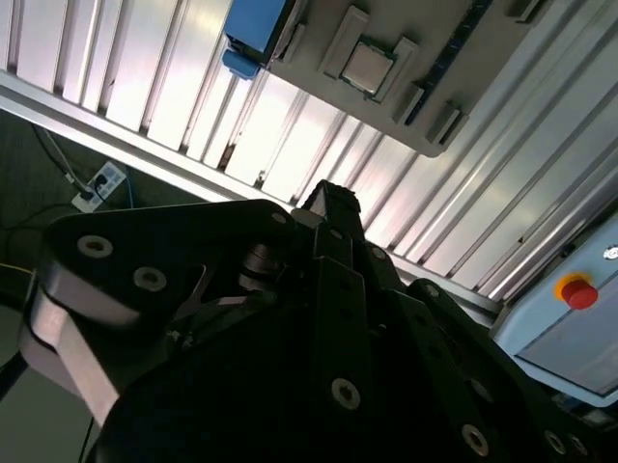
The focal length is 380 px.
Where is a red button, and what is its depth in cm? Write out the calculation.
Pixel: (580, 294)
Endpoints: (568, 283), (591, 306)
Span in pixels = sqrt((591 - 568)**2 + (306 - 283)**2) = 33 px
Actual span ~ 3.2 cm
Depth = focal length * actual span / span in pixels = 380 * 3.2 / 33 = 36.8 cm
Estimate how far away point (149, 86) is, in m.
0.34
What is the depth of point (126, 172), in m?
1.28
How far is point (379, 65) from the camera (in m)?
0.31
